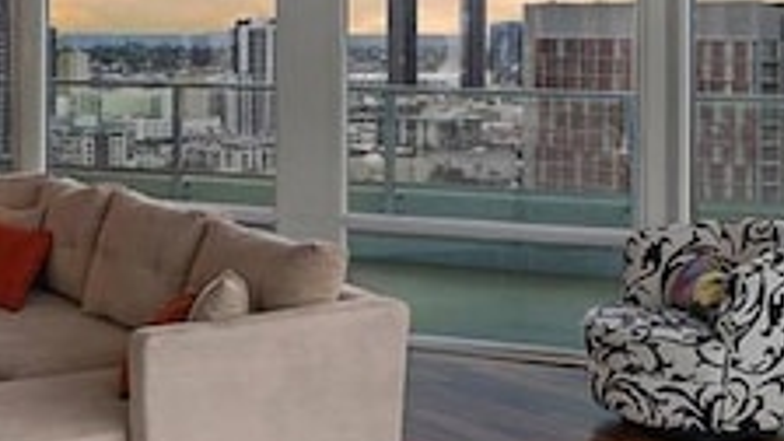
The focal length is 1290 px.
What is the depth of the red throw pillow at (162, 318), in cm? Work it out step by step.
Opposite edges: (195, 291), (118, 395)
Physical size ≈ 38.7 cm
Apparent size = √((195 − 118)² + (395 − 291)²) = 129 px
Distance = focal length × physical size / apparent size = 1290 × 38.7 / 129 = 387.0 cm
